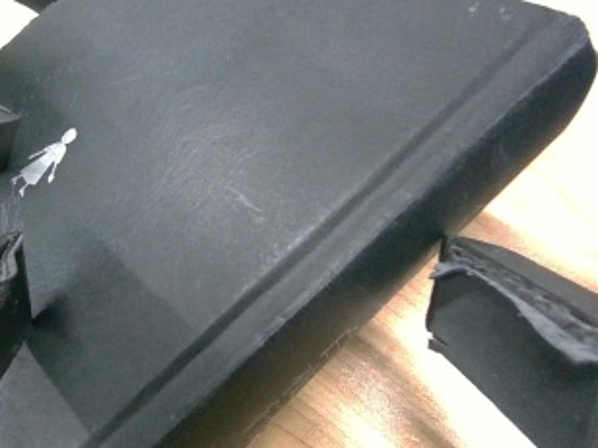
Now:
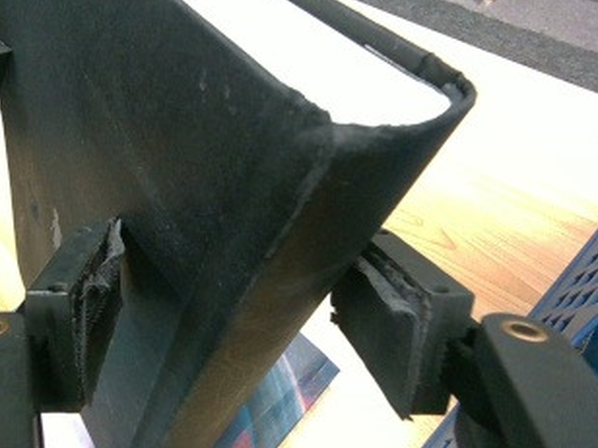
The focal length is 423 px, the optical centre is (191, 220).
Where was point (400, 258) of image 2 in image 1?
on the gripper
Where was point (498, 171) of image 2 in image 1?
out of view
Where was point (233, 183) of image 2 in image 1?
moved
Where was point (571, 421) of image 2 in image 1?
on the gripper
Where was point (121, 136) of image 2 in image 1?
moved
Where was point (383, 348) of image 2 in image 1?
on the gripper
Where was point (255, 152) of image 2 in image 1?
moved
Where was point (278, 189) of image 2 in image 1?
on the gripper
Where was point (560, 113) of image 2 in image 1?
out of view
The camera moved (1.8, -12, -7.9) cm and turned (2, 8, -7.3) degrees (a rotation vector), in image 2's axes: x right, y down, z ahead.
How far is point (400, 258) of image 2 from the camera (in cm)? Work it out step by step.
Same point in image 1: it moves with the camera, so can't triangulate
Estimated depth: about 7.6 cm
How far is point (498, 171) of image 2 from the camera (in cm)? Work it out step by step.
Same point in image 1: out of view, so can't triangulate
Estimated depth: about 30.5 cm
